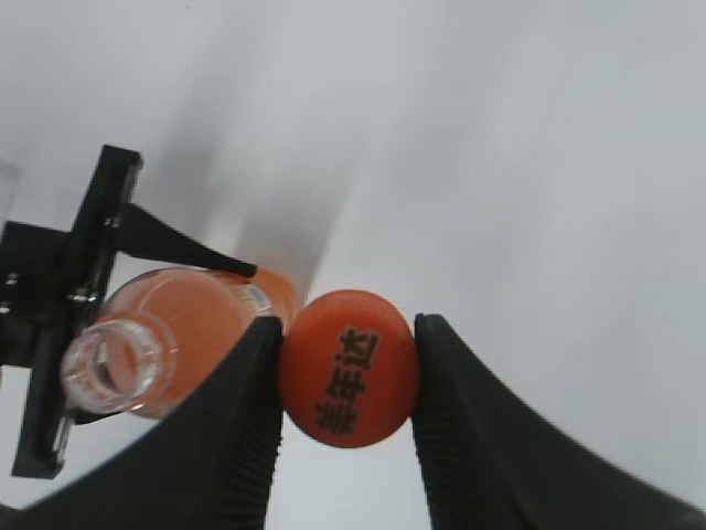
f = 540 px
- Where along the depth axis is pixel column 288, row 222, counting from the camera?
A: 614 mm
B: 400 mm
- B: 400 mm
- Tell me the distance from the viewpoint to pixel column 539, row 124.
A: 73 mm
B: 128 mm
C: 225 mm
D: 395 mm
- D: 395 mm
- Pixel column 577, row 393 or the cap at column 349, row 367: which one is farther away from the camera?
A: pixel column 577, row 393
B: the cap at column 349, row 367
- A: pixel column 577, row 393
